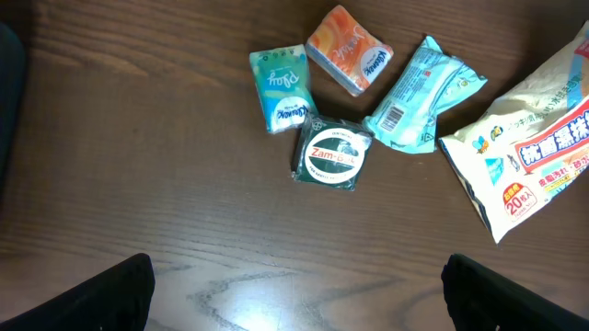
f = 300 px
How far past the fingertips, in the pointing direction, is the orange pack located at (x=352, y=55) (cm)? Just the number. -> 23.0
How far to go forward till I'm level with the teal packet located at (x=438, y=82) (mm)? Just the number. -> 226
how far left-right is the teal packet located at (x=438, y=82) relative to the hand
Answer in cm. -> right: 13.8
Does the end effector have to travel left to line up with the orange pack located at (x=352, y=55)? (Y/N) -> N.
